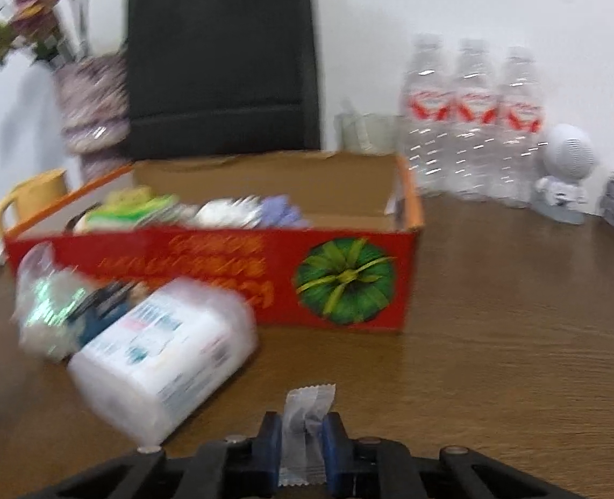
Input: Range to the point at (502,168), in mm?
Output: 500 millimetres
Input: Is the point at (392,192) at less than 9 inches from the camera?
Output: No
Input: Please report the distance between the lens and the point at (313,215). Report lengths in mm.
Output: 455 millimetres
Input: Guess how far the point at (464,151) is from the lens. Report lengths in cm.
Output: 50.1 centimetres
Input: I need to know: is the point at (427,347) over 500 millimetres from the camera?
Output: No
